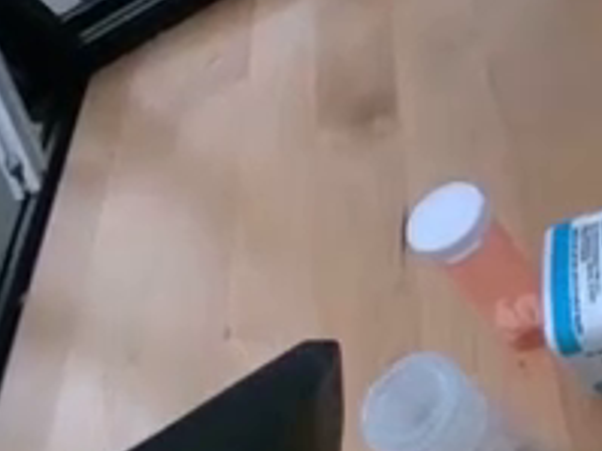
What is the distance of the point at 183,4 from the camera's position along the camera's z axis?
2.236ft

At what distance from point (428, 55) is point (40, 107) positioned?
1.028ft

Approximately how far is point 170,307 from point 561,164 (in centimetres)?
19.9

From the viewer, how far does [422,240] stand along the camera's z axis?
0.974ft

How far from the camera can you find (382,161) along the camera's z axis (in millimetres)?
447

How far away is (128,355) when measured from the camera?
0.472m

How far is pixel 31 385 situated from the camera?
20.02 inches

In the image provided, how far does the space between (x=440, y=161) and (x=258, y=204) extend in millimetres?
105

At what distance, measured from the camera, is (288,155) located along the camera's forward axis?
49.8 cm

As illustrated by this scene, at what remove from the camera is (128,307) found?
1.638ft

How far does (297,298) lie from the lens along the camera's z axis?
16.60 inches

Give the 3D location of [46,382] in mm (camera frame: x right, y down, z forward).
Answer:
(-116, 74, 500)

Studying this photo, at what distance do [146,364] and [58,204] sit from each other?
0.195 meters

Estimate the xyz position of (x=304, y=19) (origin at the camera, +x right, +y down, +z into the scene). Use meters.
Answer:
(0.004, -0.120, 0.587)

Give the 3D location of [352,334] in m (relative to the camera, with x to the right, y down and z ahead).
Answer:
(0.021, 0.042, 0.387)

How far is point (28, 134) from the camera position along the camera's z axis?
66.2 cm
